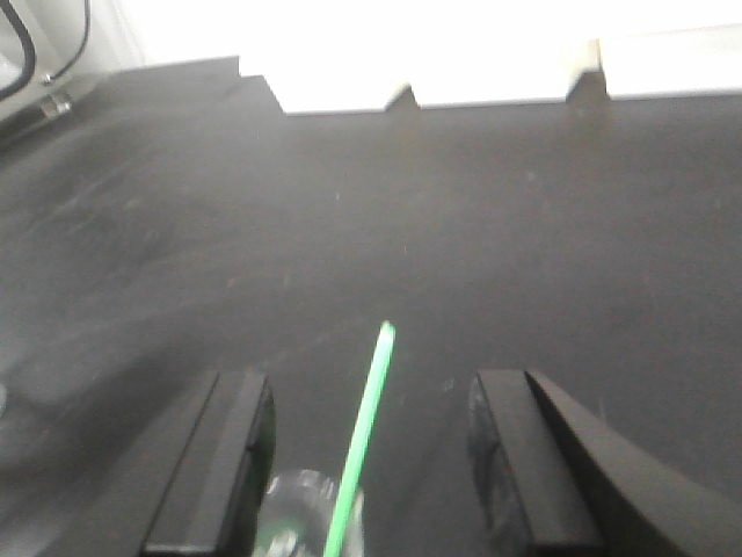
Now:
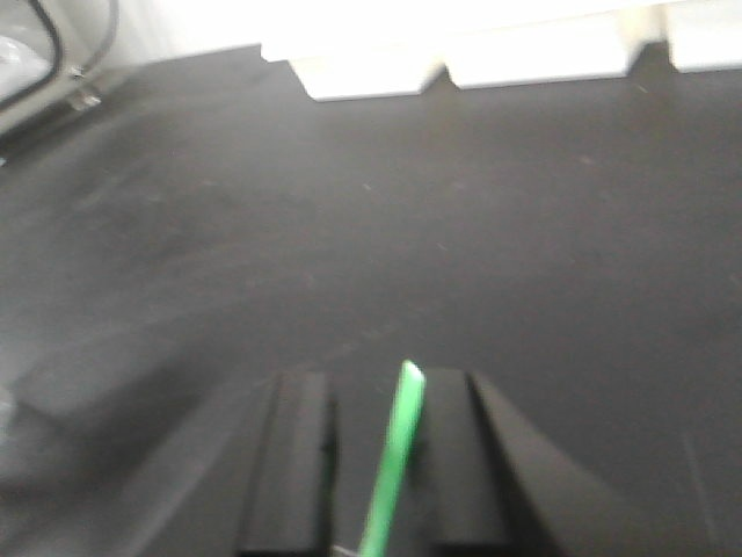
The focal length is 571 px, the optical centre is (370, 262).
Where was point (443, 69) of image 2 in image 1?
[407, 89]
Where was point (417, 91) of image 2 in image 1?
[383, 108]
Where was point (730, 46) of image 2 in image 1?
[656, 78]
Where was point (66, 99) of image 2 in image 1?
[37, 104]
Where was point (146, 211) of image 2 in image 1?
[125, 216]
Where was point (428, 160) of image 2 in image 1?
[393, 173]
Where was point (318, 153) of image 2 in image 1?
[291, 164]
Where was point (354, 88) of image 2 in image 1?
[324, 104]
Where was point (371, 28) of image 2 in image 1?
[341, 50]
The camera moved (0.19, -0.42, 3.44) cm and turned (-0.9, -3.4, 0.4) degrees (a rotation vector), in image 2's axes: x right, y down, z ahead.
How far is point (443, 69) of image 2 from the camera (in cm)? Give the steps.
Same point in image 1: (407, 89)
Lens distortion: small
Corrected for the turn = (407, 89) rotated by (0.9, 3.4, -0.4) degrees = (440, 78)
Parallax in y = 78 − 69 = 9 px, too small to triangulate
Depth by eye ≈ 48.9 cm
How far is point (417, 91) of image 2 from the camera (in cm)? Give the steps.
Same point in image 1: (383, 108)
Lens distortion: small
Corrected for the turn = (383, 108) rotated by (0.9, 3.4, -0.4) degrees = (416, 98)
Parallax in y = 98 − 91 = 7 px, too small to triangulate
Depth by eye ≈ 47.0 cm
